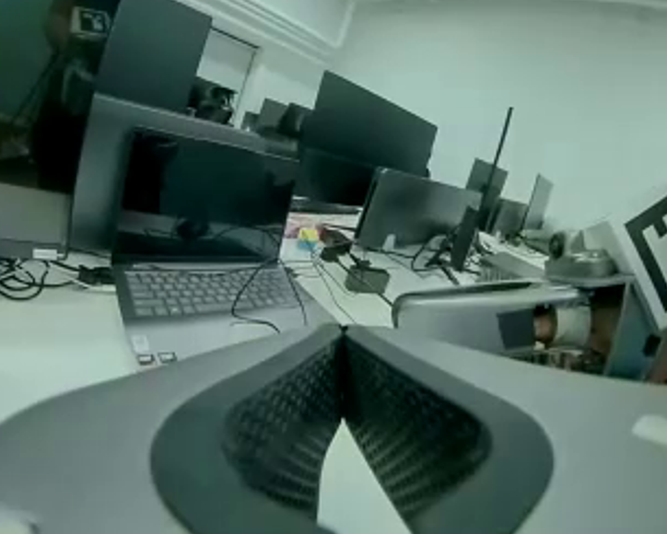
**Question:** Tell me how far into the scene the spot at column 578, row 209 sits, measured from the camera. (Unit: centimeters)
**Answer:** approximately 212.5 cm

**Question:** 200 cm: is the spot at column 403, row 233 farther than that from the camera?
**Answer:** no

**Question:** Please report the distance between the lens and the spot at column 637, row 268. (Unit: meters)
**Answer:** approximately 0.132 m

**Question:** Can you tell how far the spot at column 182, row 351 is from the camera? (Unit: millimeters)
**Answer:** approximately 380 mm

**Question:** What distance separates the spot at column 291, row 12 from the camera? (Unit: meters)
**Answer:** approximately 2.693 m

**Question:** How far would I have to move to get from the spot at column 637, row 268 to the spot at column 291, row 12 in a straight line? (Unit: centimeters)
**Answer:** approximately 368.7 cm

